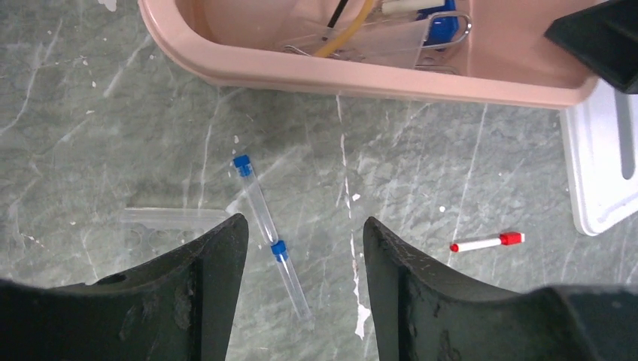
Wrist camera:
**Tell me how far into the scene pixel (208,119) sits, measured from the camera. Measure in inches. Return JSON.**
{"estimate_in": 10.7}

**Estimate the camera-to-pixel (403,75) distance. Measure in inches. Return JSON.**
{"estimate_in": 6.6}

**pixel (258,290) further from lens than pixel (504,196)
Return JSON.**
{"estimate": false}

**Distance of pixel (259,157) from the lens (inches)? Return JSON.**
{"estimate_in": 11.4}

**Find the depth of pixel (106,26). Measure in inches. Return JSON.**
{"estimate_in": 9.4}

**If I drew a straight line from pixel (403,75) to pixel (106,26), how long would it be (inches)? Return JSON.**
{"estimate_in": 8.8}

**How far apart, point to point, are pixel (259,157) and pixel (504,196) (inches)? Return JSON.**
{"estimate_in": 12.2}

